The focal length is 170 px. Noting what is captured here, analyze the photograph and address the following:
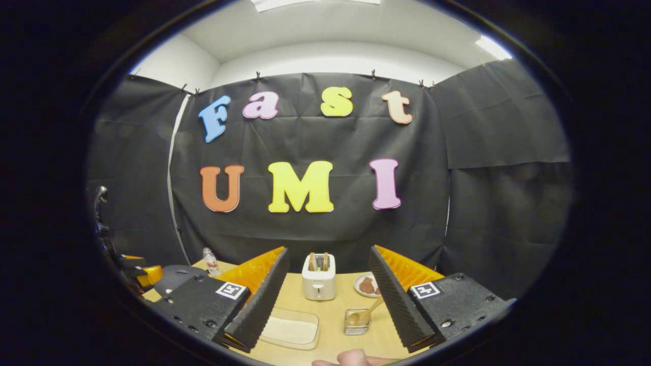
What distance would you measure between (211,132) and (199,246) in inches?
32.51

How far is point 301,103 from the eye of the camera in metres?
0.897

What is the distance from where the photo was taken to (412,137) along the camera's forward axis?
0.889m

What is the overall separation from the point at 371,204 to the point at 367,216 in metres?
0.077

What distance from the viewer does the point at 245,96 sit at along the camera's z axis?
0.865 m

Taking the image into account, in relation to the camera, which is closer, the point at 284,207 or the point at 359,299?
the point at 359,299

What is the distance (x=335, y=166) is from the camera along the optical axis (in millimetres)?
888

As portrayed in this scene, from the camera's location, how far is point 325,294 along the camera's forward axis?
0.485 meters

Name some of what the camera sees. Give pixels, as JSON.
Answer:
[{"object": "white ceiling", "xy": [330, 30]}, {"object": "shallow rice dish", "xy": [290, 329]}]

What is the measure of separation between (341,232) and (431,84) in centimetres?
162.8

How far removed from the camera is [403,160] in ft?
2.874

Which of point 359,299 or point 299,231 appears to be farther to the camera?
point 299,231

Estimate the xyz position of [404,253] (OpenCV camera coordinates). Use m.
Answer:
(0.469, 0.465, 0.830)

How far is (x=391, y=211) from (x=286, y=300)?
0.739 metres

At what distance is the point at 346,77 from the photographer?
934 mm

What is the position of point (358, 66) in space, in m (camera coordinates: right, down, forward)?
(0.263, -1.142, 1.000)

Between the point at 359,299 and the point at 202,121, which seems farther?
the point at 202,121

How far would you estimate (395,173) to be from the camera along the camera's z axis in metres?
0.873
